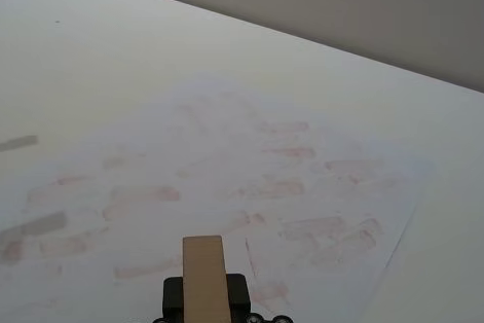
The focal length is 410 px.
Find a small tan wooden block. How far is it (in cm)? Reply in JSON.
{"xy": [208, 318], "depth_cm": 15.6}
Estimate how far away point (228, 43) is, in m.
0.401
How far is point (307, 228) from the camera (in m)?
0.229
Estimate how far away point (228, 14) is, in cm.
46.5
